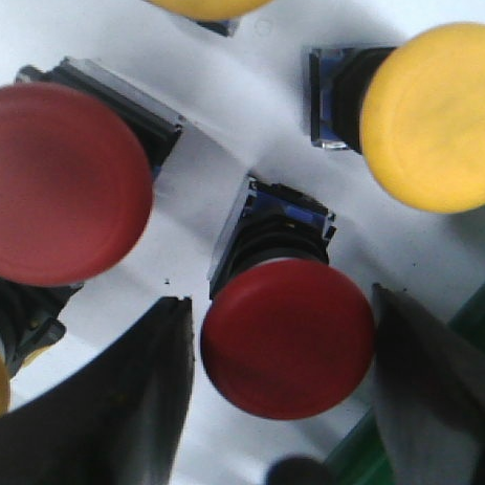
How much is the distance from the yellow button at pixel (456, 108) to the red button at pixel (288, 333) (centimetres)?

5.8 centimeters

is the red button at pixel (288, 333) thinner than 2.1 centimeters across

no

